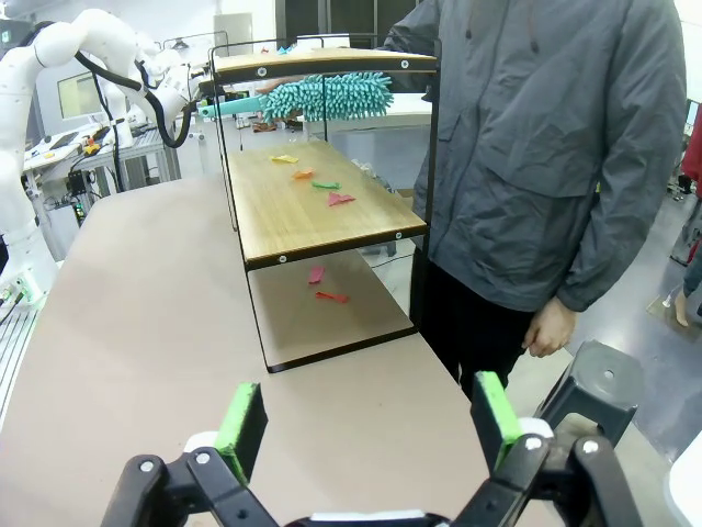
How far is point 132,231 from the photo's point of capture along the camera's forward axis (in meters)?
0.80

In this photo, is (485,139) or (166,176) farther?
(166,176)

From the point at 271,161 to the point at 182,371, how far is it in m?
0.37

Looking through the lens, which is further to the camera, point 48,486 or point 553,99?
point 553,99

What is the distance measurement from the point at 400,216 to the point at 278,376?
0.785ft

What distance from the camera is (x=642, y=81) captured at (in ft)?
1.07

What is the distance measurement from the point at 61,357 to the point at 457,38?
0.77 metres

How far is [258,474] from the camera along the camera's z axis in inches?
13.87

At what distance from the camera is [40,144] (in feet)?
7.12

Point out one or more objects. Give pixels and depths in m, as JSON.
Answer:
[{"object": "shelf", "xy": [317, 209], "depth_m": 0.469}]

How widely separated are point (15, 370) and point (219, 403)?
596mm

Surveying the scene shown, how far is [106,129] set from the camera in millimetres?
2264

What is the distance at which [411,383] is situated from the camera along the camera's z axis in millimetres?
450

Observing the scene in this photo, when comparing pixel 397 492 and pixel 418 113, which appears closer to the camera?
pixel 397 492

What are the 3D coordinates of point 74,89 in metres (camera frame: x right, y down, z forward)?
(-2.131, -1.407, 2.272)

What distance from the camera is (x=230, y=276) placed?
0.64 m

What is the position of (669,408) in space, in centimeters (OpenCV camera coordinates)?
(131.5, 56.3, 117.8)

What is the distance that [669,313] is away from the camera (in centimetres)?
166.5
